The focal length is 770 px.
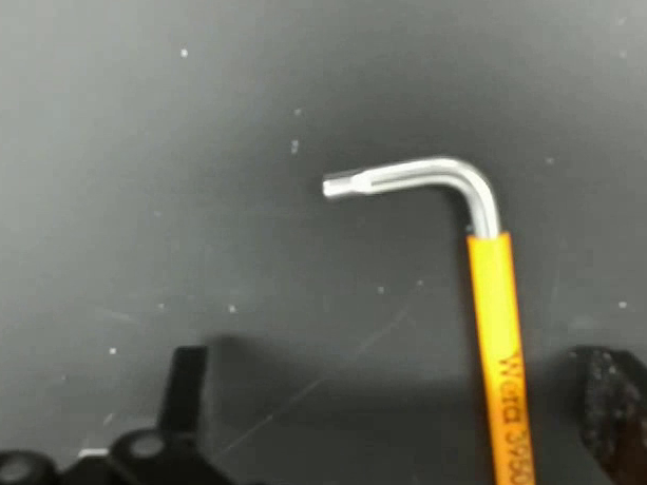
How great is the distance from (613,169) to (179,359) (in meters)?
0.094

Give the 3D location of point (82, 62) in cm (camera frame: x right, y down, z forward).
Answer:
(-5.0, -3.7, 16.0)

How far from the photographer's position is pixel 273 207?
0.540ft

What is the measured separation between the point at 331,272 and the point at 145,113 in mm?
52

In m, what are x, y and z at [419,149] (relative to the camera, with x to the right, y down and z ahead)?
(0.019, -0.019, 0.162)

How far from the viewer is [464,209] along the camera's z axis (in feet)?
0.539

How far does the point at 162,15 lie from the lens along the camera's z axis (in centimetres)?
15.8

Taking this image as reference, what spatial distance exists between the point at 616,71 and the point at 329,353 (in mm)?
81

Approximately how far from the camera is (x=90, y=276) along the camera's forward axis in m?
0.168

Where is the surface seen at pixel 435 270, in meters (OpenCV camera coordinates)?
(0.023, 0.006, 0.166)

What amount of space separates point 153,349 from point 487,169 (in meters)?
0.082

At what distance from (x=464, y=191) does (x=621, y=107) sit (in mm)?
34

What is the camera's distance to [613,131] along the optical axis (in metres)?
0.160

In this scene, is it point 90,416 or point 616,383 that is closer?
point 616,383

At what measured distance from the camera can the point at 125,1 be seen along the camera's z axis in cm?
15.8

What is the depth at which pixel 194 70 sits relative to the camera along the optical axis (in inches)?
6.29

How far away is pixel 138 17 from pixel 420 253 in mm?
76

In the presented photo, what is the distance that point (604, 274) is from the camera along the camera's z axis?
16.6 cm

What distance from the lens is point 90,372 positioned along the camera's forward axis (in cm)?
17.2
